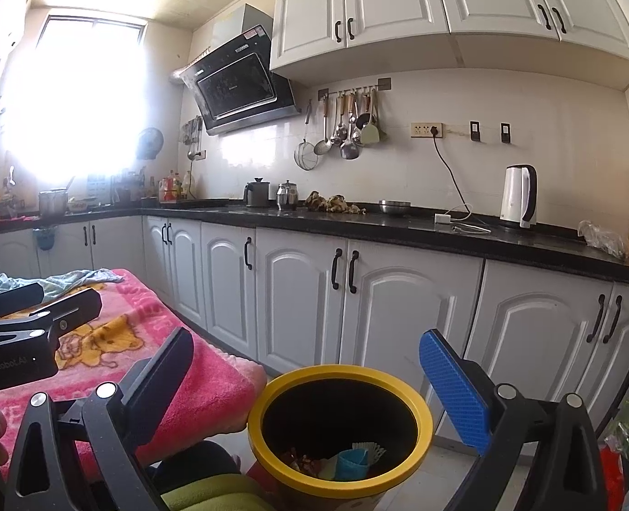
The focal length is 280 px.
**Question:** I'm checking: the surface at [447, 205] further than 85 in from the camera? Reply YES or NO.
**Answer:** NO

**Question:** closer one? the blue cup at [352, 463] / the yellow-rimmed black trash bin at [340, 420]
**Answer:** blue cup

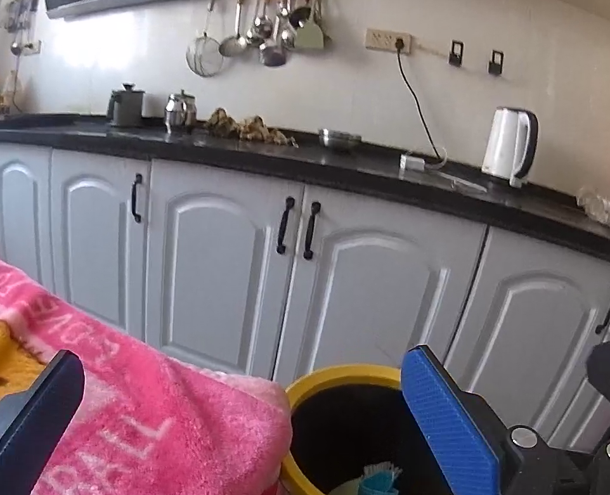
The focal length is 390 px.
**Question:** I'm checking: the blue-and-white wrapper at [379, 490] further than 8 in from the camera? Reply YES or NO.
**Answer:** YES

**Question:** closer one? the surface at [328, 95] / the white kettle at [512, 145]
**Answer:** white kettle at [512, 145]

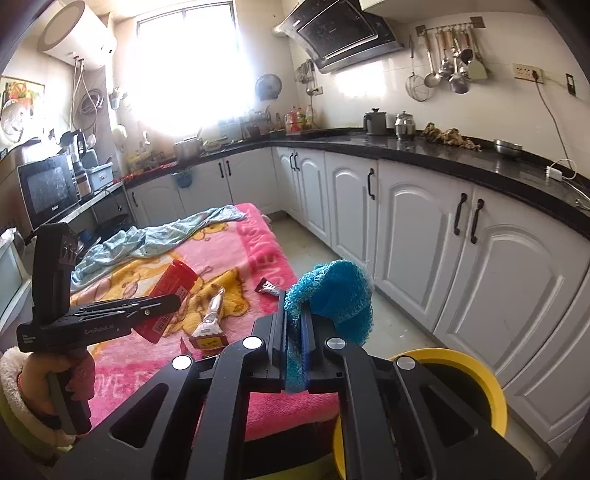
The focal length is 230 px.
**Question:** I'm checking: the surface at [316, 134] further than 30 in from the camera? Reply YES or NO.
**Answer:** YES

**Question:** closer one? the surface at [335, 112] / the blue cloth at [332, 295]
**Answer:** blue cloth at [332, 295]

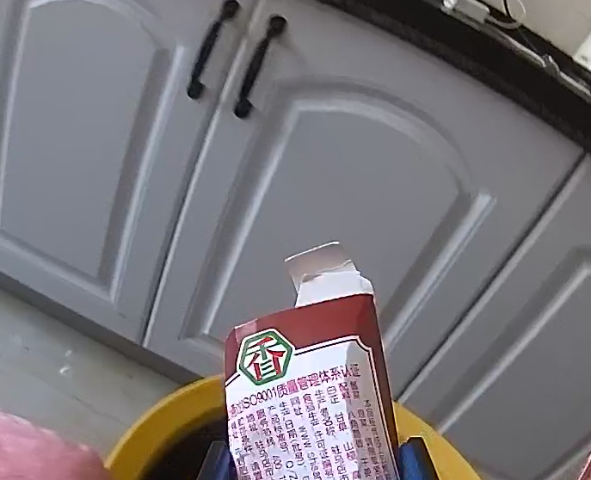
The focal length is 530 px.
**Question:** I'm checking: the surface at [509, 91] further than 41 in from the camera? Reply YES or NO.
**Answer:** NO

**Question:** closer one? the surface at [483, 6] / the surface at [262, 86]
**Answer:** surface at [262, 86]

